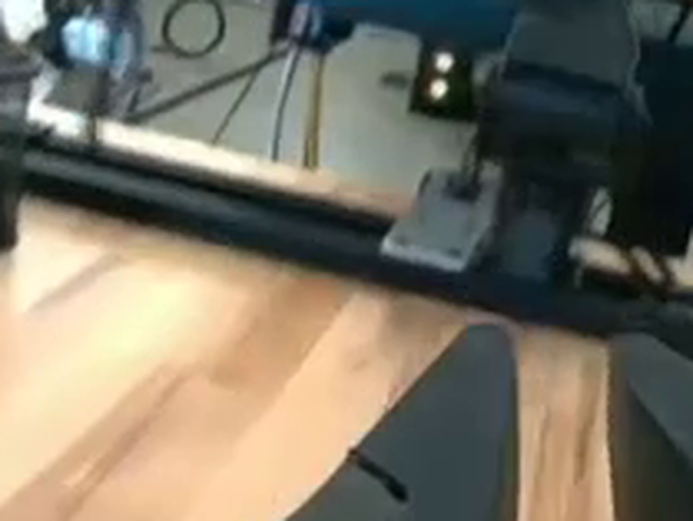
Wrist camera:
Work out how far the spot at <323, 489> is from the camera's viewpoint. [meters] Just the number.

0.073

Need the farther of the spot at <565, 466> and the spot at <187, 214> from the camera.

spot at <187, 214>

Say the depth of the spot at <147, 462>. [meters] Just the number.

0.425

